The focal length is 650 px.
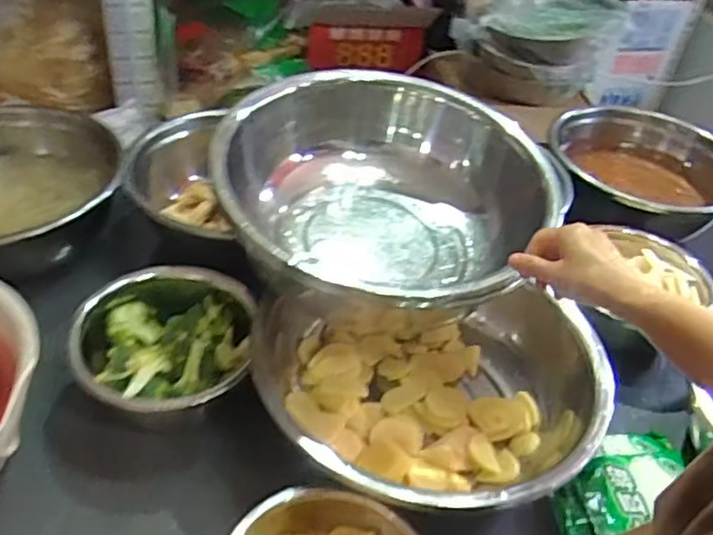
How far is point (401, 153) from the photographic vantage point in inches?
34.79

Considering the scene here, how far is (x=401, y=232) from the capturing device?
84.4 cm

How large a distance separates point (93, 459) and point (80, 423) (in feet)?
0.141

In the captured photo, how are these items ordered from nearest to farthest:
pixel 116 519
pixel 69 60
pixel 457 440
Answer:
pixel 116 519 < pixel 457 440 < pixel 69 60

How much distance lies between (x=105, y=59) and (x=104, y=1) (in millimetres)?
128

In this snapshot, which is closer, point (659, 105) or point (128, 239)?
point (128, 239)

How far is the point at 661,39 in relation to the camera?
1.618 m

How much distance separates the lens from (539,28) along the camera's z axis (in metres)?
1.273

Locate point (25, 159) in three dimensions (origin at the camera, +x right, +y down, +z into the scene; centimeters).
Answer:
(-50.8, -16.5, 99.8)

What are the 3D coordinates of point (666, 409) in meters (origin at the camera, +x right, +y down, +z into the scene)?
(0.394, 0.180, 0.835)

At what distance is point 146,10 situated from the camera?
4.642ft

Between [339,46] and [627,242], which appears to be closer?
[627,242]

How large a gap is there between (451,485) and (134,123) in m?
1.045

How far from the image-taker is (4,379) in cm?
69.6

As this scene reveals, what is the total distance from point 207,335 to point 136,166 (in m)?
0.306

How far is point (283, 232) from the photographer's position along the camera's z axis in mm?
812

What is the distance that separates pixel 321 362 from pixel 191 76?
38.81 inches

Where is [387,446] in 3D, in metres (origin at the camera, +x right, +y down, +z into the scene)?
(0.035, 0.201, 0.736)

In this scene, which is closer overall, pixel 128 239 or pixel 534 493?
pixel 534 493

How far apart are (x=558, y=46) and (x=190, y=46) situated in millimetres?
834

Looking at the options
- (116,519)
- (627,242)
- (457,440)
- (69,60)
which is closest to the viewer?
(116,519)

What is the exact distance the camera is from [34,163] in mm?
1002

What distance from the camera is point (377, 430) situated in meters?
0.757
